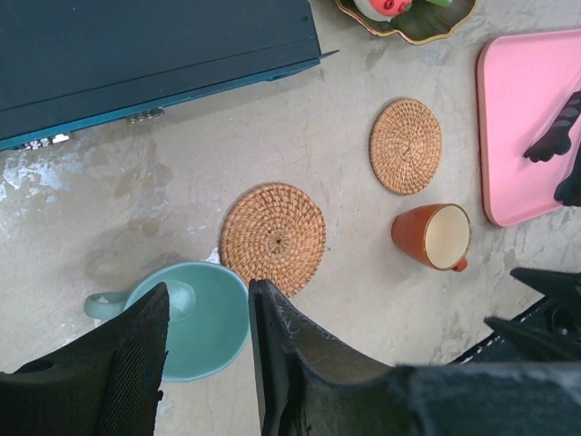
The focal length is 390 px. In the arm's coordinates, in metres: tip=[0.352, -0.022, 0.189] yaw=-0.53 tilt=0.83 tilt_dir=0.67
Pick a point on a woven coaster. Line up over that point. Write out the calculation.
Woven coaster: at (273, 231)
Spot straight below the gripper: (141, 237)
Offset right in the image ≈ 0.116 m
Offset up in the image ≈ 0.003 m
Image right, in the arm's axes = (cos(yaw), sin(yaw)) = (cos(-0.53), sin(-0.53)) = (0.863, -0.506)
Image up, in the arm's axes = (-sin(yaw), cos(yaw)) = (0.506, 0.863)
Move = offset right × image right + offset up × image up = 0.116 × (0.863, -0.506) + 0.003 × (0.506, 0.863) = (0.102, -0.056) m
New position = tip + move = (0.352, -0.022) + (0.102, -0.056) = (0.454, -0.078) m
Distance to move = √(0.102² + (-0.056)²) = 0.116 m
Lined up before moving (within 0.02 m)? 0.116 ≥ 0.02, so no
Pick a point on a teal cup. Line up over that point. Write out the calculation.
Teal cup: at (209, 329)
Spot straight below the gripper: (141, 237)
Offset right in the image ≈ 0.047 m
Offset up in the image ≈ -0.070 m
Image right, in the arm's axes = (cos(yaw), sin(yaw)) = (cos(-0.53), sin(-0.53)) = (0.863, -0.506)
Image up, in the arm's axes = (-sin(yaw), cos(yaw)) = (0.506, 0.863)
Move = offset right × image right + offset up × image up = 0.047 × (0.863, -0.506) + (-0.070) × (0.506, 0.863) = (0.005, -0.084) m
New position = tip + move = (0.352, -0.022) + (0.005, -0.084) = (0.357, -0.106) m
Distance to move = √(0.005² + (-0.084)²) = 0.084 m
Lined up before moving (within 0.02 m)? 0.084 ≥ 0.02, so no
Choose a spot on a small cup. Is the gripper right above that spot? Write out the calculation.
Small cup: at (431, 232)
Spot straight below the gripper: (141, 237)
Offset right in the image ≈ 0.266 m
Offset up in the image ≈ 0.002 m
Image right, in the arm's axes = (cos(yaw), sin(yaw)) = (cos(-0.53), sin(-0.53)) = (0.863, -0.506)
Image up, in the arm's axes = (-sin(yaw), cos(yaw)) = (0.506, 0.863)
Move = offset right × image right + offset up × image up = 0.266 × (0.863, -0.506) + 0.002 × (0.506, 0.863) = (0.231, -0.133) m
New position = tip + move = (0.352, -0.022) + (0.231, -0.133) = (0.583, -0.155) m
Distance to move = √(0.231² + (-0.133)²) = 0.267 m
Lined up (within 0.02 m)? 0.267 ≥ 0.02, so no
